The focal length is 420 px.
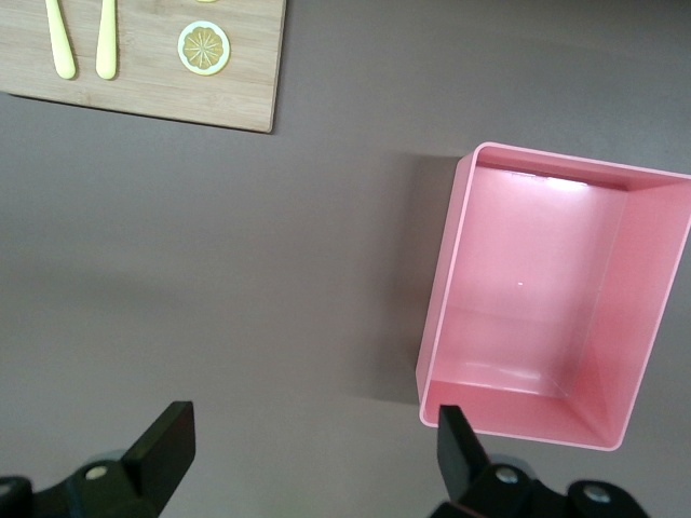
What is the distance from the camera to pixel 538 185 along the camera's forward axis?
1.730ft

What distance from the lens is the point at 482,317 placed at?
0.559 m

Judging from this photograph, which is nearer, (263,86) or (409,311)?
(263,86)

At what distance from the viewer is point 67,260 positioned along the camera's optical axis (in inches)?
21.50

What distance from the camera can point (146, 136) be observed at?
0.517 metres

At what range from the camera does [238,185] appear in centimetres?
52.8

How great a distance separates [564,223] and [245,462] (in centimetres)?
55.0

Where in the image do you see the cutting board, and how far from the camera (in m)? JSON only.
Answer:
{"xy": [162, 81], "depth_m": 0.490}

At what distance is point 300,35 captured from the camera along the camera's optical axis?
49.4 cm

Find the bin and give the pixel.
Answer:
(454, 281)

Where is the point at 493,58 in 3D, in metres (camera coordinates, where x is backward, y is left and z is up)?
(-0.499, -0.175, 0.243)

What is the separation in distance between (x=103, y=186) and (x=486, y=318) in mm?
528

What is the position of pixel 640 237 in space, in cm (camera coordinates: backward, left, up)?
(-50.4, -35.6, 2.8)

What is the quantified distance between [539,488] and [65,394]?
66.7 cm

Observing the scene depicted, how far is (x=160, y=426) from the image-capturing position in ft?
0.418

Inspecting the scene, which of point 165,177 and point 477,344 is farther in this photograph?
point 477,344

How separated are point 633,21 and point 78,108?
0.678m

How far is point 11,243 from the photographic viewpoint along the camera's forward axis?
0.542m
